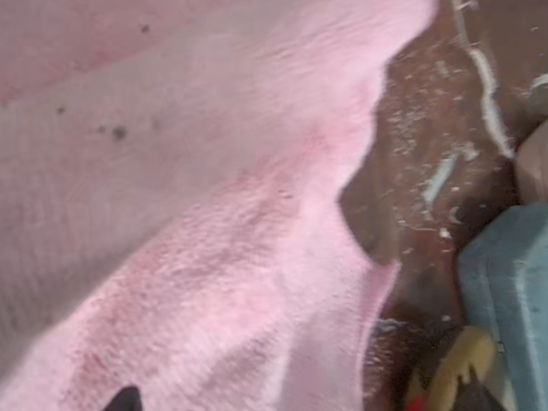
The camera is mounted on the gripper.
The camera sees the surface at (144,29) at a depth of 138 mm.
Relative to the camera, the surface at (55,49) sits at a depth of 130 mm.
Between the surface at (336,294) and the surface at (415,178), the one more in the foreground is the surface at (336,294).
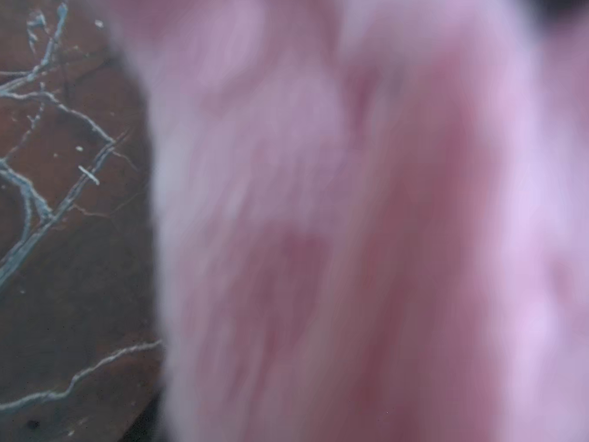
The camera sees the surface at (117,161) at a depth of 105 mm.
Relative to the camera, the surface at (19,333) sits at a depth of 91 mm.
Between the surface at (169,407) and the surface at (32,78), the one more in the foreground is the surface at (169,407).
